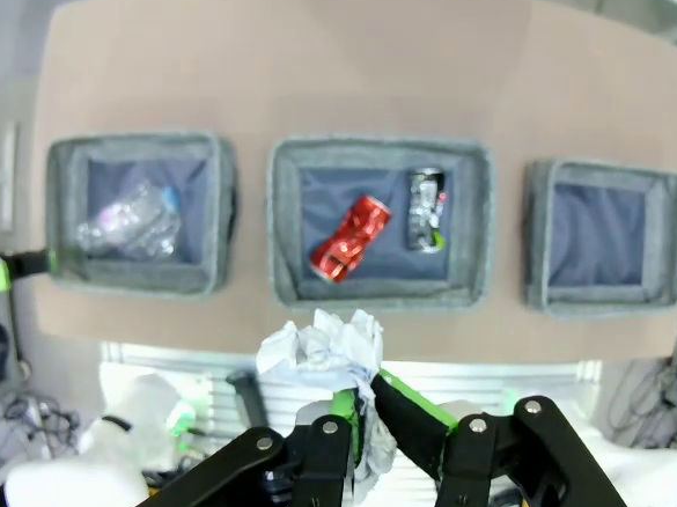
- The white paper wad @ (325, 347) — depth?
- around 0.138 m
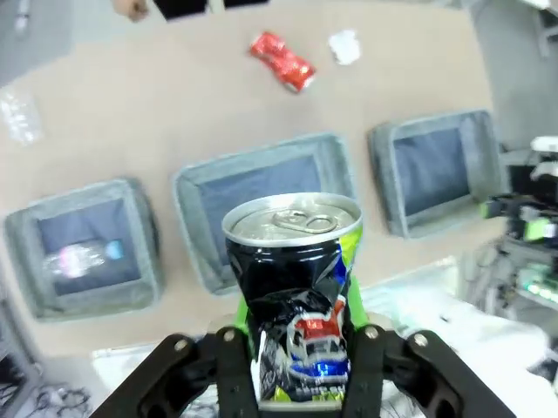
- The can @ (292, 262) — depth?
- around 0.103 m
